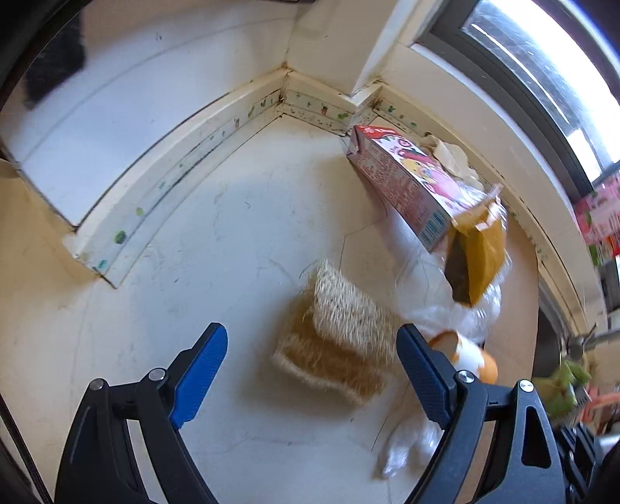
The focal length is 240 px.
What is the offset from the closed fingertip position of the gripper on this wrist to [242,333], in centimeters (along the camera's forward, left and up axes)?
(1.9, 4.3, -1.2)

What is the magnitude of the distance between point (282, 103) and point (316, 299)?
0.234 m

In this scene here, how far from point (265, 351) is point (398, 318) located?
8.8 centimetres

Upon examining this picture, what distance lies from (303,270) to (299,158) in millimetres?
111

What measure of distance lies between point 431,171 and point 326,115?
13.6 cm

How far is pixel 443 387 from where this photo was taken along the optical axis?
0.066 meters

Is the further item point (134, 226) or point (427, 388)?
point (134, 226)

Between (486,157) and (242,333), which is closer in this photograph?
(242,333)

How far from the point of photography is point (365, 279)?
0.185 meters

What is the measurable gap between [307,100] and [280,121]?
0.138ft

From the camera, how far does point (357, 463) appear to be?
132 millimetres

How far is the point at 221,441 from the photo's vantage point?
0.119 m

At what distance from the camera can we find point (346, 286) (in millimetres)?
142

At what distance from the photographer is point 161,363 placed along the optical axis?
127 millimetres

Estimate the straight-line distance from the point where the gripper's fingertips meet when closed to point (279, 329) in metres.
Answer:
0.034

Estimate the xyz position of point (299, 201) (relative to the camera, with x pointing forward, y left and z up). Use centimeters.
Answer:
(19.5, 0.7, 5.1)

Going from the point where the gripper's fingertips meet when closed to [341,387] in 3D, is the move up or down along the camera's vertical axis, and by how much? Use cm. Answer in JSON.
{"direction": "down", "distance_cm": 4.1}

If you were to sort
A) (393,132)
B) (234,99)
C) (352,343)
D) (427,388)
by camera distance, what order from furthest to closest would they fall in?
1. (393,132)
2. (234,99)
3. (352,343)
4. (427,388)

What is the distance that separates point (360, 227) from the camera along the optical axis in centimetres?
20.1

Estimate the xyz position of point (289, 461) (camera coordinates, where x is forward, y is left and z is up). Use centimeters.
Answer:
(12.4, 1.3, -13.8)

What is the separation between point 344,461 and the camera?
13.1 cm

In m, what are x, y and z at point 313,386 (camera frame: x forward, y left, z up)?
(0.148, -0.003, -0.084)

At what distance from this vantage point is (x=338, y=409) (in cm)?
14.6

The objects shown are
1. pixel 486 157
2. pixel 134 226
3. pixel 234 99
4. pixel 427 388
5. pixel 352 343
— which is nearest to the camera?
pixel 427 388

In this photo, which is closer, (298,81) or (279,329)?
(279,329)

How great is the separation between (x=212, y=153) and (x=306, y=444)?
0.247 meters

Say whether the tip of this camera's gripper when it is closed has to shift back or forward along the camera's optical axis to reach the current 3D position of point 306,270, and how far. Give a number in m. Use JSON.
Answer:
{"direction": "forward", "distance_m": 0.045}
